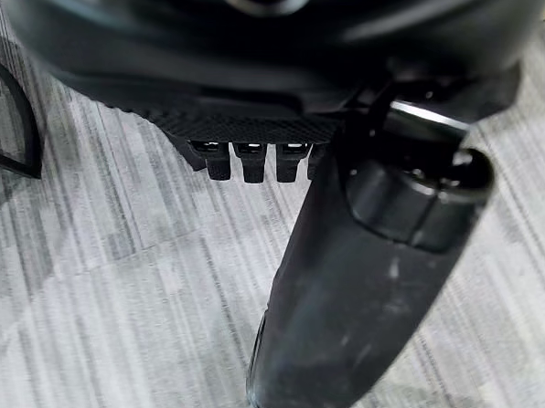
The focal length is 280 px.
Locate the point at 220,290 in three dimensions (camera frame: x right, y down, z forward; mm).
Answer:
(-105, 177, 562)

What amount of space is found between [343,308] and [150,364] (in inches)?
23.97

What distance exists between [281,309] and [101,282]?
0.626 metres

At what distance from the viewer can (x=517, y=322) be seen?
0.536 metres

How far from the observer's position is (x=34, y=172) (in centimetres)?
61.3

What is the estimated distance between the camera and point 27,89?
2.242 ft

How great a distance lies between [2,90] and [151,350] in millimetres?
701

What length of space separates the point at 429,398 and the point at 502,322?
0.211 metres

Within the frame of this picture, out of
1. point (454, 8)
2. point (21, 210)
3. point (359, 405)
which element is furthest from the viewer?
point (21, 210)

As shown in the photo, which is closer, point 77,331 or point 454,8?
point 454,8

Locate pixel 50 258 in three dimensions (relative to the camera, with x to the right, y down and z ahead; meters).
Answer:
(-0.458, 0.114, 0.583)

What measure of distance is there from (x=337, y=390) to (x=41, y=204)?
2.464 feet

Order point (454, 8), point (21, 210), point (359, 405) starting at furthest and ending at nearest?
point (21, 210) > point (359, 405) > point (454, 8)

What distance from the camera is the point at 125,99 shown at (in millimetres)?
59

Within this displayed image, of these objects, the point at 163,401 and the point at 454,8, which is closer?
the point at 454,8

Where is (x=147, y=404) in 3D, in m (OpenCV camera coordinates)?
(-0.233, 0.376, 0.513)

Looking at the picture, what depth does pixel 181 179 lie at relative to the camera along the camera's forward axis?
0.620m

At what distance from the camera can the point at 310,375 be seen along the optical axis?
0.068 m

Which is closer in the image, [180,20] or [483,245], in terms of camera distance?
[180,20]

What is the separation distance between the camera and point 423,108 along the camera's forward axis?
50 millimetres

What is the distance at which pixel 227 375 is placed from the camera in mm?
523

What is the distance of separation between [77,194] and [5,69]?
0.368 meters

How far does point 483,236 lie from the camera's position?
57.8 centimetres
